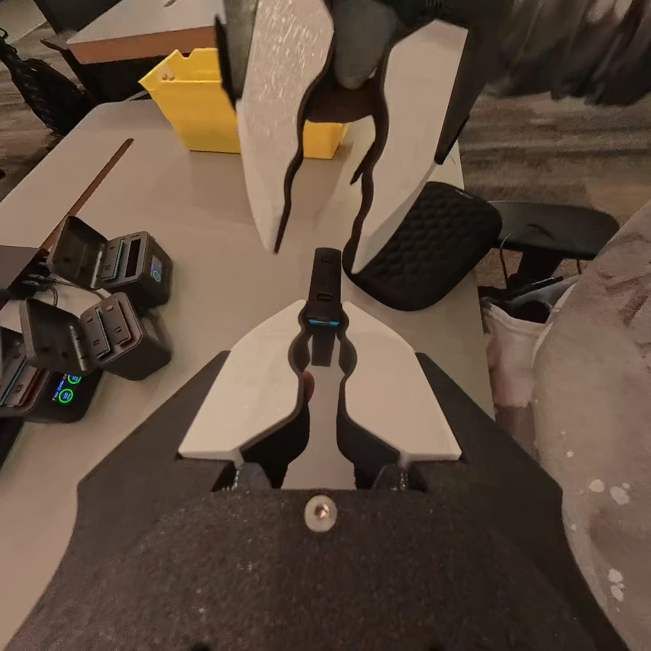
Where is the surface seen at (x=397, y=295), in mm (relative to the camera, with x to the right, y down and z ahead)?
(73, -30, 278)

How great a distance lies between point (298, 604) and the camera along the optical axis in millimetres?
39

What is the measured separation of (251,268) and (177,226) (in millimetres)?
149

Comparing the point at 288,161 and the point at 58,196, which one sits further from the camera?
the point at 58,196

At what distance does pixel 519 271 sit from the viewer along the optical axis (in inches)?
17.60

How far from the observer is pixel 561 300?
0.796 feet

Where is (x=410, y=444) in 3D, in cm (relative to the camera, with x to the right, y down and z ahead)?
(2.0, 2.8, 6.5)

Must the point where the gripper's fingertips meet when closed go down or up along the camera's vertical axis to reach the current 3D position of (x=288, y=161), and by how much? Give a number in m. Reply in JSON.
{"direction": "up", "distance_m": 0.054}

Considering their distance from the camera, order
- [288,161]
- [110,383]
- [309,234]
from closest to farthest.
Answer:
[288,161], [110,383], [309,234]

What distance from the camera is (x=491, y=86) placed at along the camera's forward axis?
0.742 ft

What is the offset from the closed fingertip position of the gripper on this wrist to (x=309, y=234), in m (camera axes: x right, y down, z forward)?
(-0.020, -0.109, 0.211)

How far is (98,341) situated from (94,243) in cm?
13.5

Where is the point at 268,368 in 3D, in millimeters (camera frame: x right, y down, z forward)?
(-18, 14, 86)

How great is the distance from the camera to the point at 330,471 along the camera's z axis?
0.739ft

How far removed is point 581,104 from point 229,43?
229.3 centimetres

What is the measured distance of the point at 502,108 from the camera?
1.561 metres

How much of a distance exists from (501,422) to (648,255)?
0.161m

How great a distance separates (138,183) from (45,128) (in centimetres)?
291.2

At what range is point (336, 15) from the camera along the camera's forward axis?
0.367 feet

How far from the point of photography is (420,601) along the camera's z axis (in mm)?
40

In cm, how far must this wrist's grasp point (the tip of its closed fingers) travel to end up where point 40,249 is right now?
44.3

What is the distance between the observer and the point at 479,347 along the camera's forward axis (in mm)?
259

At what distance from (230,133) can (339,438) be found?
0.506m

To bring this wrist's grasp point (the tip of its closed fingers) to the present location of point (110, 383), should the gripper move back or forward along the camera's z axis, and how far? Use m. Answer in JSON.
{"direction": "forward", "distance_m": 0.142}

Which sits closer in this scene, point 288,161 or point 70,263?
point 288,161

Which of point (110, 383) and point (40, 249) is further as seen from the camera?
point (40, 249)

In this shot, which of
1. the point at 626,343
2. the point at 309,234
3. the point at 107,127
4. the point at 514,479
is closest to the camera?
the point at 514,479
